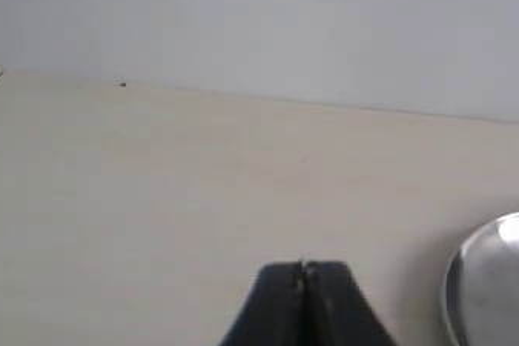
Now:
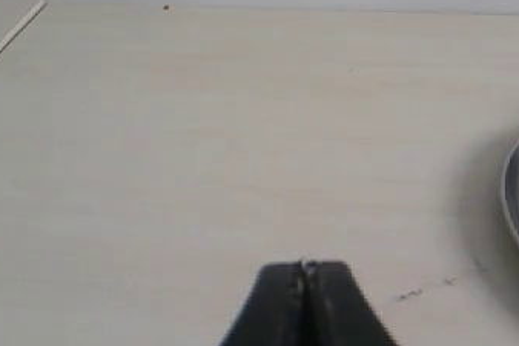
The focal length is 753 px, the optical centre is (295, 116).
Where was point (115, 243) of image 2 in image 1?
[49, 325]
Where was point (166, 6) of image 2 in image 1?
[123, 84]
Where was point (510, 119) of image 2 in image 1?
[453, 222]
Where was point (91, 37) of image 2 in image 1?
[45, 110]
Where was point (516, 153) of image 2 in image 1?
[457, 256]
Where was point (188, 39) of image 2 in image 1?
[142, 118]
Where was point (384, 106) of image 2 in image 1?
[332, 200]
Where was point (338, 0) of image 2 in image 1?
[294, 92]
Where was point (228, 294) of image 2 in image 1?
out of view
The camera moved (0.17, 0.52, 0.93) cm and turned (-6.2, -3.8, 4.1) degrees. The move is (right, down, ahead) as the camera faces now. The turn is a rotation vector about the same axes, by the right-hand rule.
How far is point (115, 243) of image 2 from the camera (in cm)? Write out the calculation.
Same point in image 1: (49, 325)
Lens distortion: small
Corrected for the turn = (49, 325) rotated by (6.2, 3.8, -4.1) degrees = (120, 251)
Parallax in y = 251 - 243 = 8 px, too small to triangulate
Estimated depth ≈ 46.2 cm
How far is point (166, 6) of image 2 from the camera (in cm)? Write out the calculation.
Same point in image 1: (123, 84)
Lens distortion: small
Corrected for the turn = (123, 84) rotated by (6.2, 3.8, -4.1) degrees = (169, 13)
Parallax in y = 13 - 6 = 7 px, too small to triangulate
Estimated depth ≈ 74.6 cm
